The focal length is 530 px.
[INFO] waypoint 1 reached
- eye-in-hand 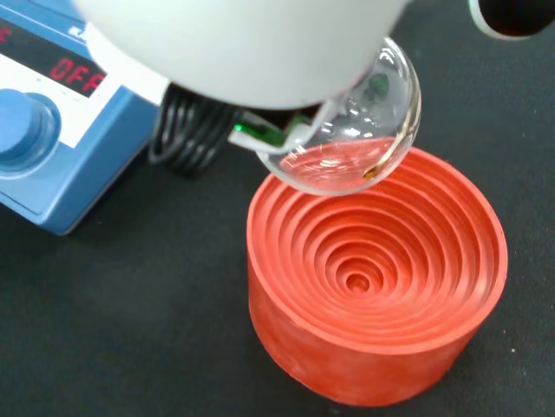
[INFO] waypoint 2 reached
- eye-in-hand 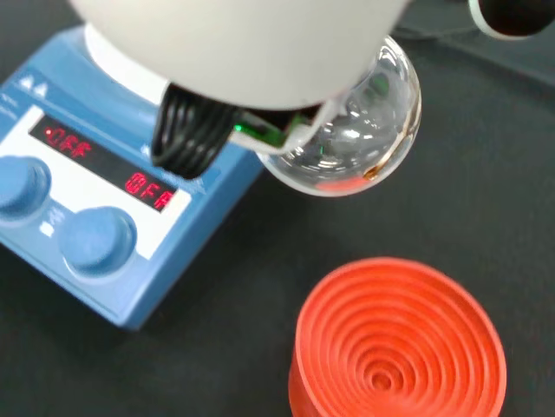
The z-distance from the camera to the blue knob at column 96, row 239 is 266 mm.
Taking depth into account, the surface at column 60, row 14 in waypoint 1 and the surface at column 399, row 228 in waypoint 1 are 191 mm apart.
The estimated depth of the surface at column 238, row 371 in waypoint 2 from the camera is 279 mm.
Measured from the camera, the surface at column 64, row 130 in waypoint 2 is 309 mm away.
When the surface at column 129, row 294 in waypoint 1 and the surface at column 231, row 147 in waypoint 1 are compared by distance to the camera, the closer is the surface at column 129, row 294 in waypoint 1.
